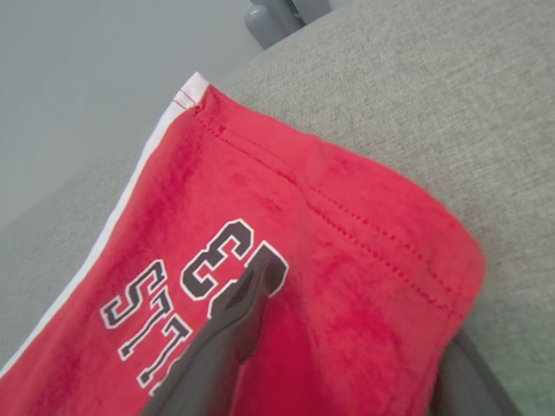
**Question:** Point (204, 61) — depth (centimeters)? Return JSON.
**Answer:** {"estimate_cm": 55.7}

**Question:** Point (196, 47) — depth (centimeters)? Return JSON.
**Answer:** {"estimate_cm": 53.5}

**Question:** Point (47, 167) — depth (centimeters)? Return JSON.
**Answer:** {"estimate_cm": 78.2}

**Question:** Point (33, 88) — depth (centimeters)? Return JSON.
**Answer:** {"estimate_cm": 59.2}

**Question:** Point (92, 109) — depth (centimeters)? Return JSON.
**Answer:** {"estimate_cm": 63.9}

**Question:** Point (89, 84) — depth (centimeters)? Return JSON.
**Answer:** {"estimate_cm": 58.8}

